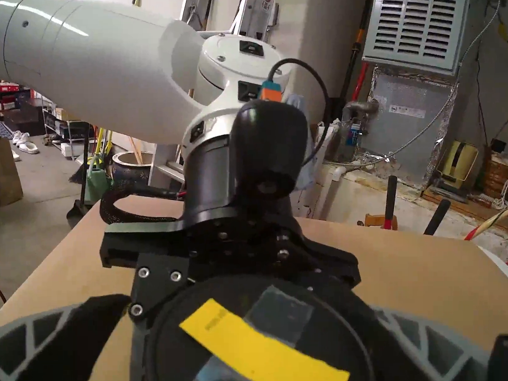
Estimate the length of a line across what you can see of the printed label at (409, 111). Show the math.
Real size ≈ 15.0 cm
Endpoints: (389, 108), (425, 114)
Size in pixels = √((425 - 389)² + (114 - 108)²) = 36 px
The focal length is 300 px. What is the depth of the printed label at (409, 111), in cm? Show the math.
Distance = focal length × real size / size in pixels = 300 × 15.0 / 36 = 125.0 cm
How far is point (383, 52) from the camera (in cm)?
106.1
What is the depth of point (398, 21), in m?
0.980
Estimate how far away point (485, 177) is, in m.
1.115
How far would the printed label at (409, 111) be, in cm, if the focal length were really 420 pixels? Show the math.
Distance = focal length × real size / size in pixels = 420 × 15.0 / 36 = 175.0 cm
